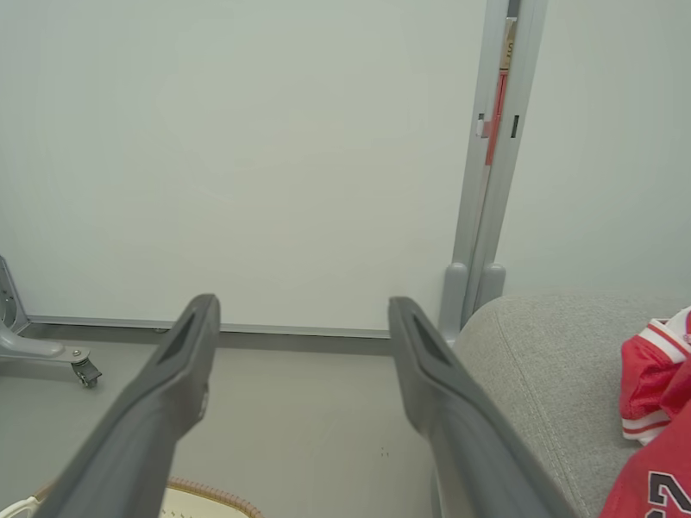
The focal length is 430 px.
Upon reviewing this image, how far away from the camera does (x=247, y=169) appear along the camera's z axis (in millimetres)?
747

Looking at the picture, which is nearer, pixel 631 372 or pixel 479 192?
pixel 631 372

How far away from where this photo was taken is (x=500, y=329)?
466mm

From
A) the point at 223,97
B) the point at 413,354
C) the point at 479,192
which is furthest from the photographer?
the point at 479,192

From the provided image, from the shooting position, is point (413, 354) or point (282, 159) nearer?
point (413, 354)

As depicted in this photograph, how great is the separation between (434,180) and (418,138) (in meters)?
0.078

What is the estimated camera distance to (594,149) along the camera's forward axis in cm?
73.2

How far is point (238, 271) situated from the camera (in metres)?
0.830

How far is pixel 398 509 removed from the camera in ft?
1.977

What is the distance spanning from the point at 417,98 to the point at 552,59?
0.663 feet

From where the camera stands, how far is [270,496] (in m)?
0.610

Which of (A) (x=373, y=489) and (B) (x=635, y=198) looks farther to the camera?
(B) (x=635, y=198)

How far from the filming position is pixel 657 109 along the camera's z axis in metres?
0.706

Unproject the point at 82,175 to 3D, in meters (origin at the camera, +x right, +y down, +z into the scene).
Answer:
(-0.500, -0.161, 0.749)

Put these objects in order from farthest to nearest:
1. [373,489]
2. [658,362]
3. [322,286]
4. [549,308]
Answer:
1. [322,286]
2. [373,489]
3. [549,308]
4. [658,362]

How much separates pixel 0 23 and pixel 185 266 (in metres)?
0.527

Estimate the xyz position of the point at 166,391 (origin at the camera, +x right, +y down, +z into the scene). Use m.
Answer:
(-0.033, 0.025, 0.074)

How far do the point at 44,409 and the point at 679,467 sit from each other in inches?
36.28

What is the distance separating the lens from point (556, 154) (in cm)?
73.8

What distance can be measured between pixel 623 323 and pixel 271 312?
0.608 meters

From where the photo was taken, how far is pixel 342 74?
68.8 cm

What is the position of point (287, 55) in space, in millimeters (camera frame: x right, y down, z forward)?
(-93, -324, 675)
